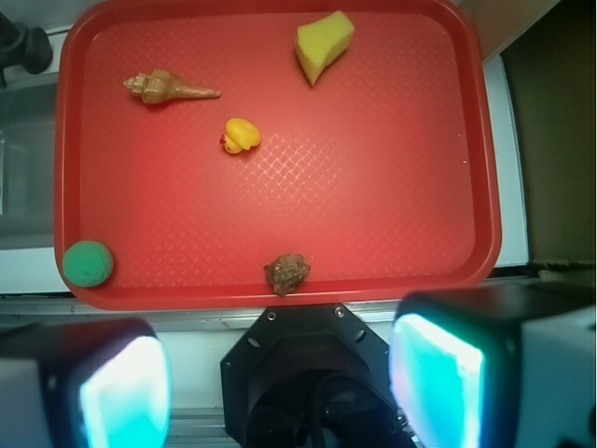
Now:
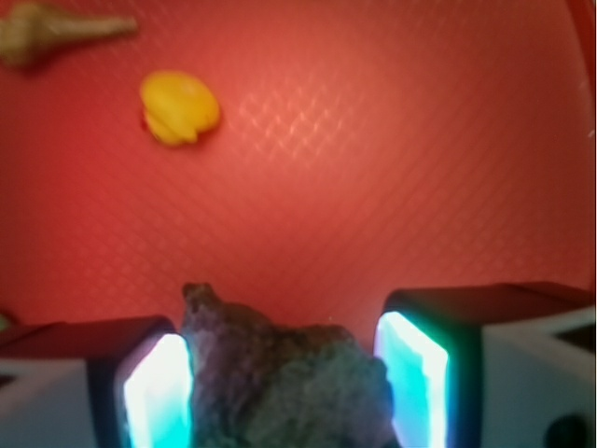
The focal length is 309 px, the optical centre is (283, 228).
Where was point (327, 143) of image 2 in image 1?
[314, 160]
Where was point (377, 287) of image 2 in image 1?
[339, 240]
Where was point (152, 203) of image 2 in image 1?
[216, 185]
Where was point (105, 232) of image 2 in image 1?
[186, 200]
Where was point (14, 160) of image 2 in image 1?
[135, 155]
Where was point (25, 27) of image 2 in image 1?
[163, 84]
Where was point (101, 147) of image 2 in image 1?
[191, 153]
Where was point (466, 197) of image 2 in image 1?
[387, 193]
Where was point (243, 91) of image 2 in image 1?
[272, 132]
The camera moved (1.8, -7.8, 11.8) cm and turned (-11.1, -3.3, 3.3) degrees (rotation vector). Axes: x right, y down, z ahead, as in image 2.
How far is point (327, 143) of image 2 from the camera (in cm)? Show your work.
Same point in image 1: (314, 160)
Lens distortion: small
Without the rotation = (314, 160) rotated by (11.1, 3.3, -3.3) degrees = (329, 90)
Parallax in y = 90 - 143 = -53 px
Pixels from centre = 90 - 228 = -138 px
Depth = (focal length * move down - pixels from centre * move ahead) / parallax = (309 * (-7.8) - (-138) * 11.8) / (-53) = (-2410.2 - (-1628.4)) / (-53) = -781.8 / (-53) = 14.8 cm
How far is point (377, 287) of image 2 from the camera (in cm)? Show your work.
Same point in image 1: (339, 240)
Lens distortion: small
Without the rotation = (339, 240) rotated by (11.1, 3.3, -3.3) degrees = (357, 176)
Parallax in y = 176 - 287 = -111 px
Pixels from centre = 176 - 228 = -52 px
Depth = (focal length * move down - pixels from centre * move ahead) / parallax = (309 * (-7.8) - (-52) * 11.8) / (-111) = (-2410.2 - (-613.6)) / (-111) = -1796.6 / (-111) = 16.2 cm
